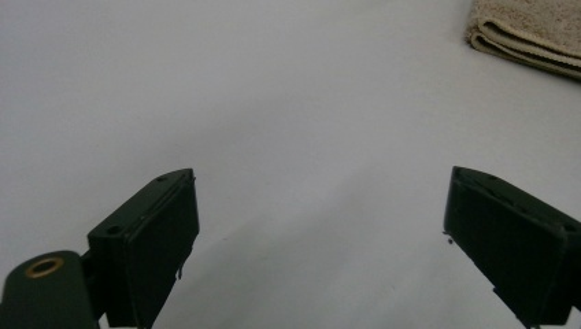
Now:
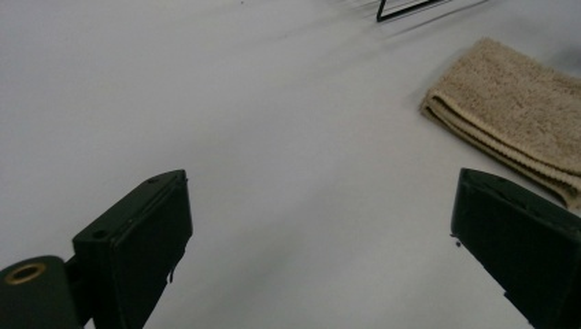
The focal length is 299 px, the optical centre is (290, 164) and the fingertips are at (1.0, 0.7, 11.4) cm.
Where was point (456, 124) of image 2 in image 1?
[512, 46]
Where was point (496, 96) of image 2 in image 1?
[539, 13]
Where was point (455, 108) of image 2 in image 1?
[509, 30]
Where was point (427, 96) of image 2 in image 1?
[476, 24]
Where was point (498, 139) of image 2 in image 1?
[558, 51]
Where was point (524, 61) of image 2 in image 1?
out of view
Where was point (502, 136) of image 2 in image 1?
[561, 47]
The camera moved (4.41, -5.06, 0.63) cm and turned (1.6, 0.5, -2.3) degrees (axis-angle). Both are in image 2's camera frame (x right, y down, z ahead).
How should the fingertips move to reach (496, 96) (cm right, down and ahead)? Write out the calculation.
Same point in image 1: (539, 13)
Lens distortion: small
With the camera's turn undone = (539, 13) rotated by (-1.6, -0.5, 2.3) degrees = (537, 34)
Shift in y = 34 - 96 = -62 px
Pixels from centre = 34 - 164 = -130 px
Depth = (focal length * move down - pixels from centre * move ahead) / shift = (299 * (-5.06) - (-130) * 0.63) / (-62) = (-1512.94 - (-81.9)) / (-62) = -1431.04 / (-62) = 23.1 cm
Right of the camera: about 16.1 cm
Down from the camera: about -5.3 cm
Offset = (right, down, depth) - fingertips = (16.1, -5.3, 23.1) - (1.0, 0.7, 11.4) = (15.1, -6.0, 11.7) cm
Between the fingers? no
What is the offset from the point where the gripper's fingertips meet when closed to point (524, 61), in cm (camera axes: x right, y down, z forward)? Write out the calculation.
Same point in image 1: out of view, so can't triangulate
Depth by eye: about 25.7 cm
Right of the camera: about 20.3 cm
Down from the camera: about -9.0 cm
Offset = (right, down, depth) - fingertips = (20.3, -9.0, 25.7) - (1.0, 0.7, 11.4) = (19.3, -9.7, 14.3) cm
Between the fingers? no
